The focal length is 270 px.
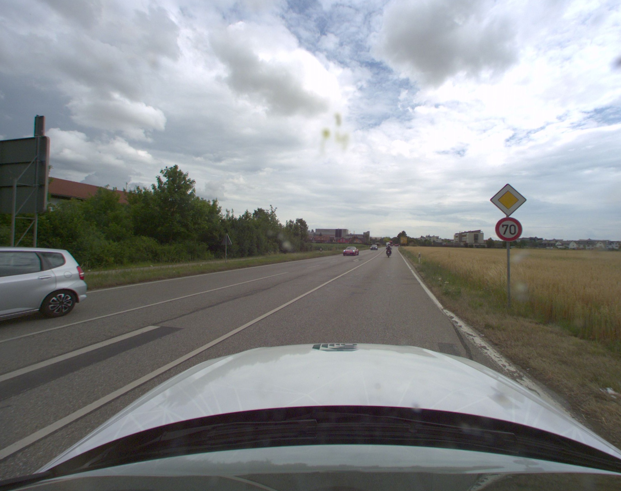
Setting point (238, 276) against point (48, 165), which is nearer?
point (48, 165)

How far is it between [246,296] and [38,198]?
7453 mm

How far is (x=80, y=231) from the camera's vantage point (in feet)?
54.4

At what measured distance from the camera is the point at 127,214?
893 inches

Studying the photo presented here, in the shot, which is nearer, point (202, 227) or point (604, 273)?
point (604, 273)

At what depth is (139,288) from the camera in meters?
9.68

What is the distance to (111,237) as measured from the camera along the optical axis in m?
20.5

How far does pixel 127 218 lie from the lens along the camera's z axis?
22832 mm

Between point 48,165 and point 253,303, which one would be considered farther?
point 48,165

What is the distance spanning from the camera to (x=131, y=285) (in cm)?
1049

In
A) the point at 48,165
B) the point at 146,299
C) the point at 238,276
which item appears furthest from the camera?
the point at 238,276

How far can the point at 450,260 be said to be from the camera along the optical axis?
16379 mm

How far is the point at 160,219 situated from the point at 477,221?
23.8m

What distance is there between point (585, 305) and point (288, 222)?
47.4 metres

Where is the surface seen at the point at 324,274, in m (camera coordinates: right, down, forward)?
(0.74, 1.43, 13.62)

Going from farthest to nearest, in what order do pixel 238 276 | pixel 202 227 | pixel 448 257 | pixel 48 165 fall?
pixel 202 227 → pixel 448 257 → pixel 238 276 → pixel 48 165

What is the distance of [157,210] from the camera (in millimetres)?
27550

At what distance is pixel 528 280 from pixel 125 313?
11.0 metres

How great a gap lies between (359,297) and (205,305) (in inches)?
162

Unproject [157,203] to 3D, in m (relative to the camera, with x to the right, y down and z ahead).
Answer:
(-12.18, -3.38, 22.90)

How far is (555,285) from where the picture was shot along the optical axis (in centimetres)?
700

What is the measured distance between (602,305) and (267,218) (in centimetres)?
3807

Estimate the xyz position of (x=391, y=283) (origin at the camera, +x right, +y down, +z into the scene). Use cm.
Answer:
(322, 147, 1061)
